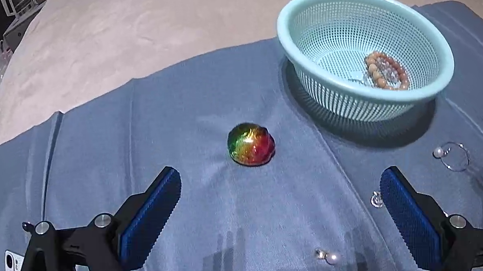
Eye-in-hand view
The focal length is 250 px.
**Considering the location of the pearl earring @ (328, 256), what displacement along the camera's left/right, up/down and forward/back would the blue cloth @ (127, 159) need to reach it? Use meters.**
0.209 right; 0.065 down; 0.056 back

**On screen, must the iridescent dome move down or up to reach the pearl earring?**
down

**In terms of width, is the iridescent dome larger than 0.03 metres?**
yes

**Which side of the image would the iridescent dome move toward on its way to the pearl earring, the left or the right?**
right

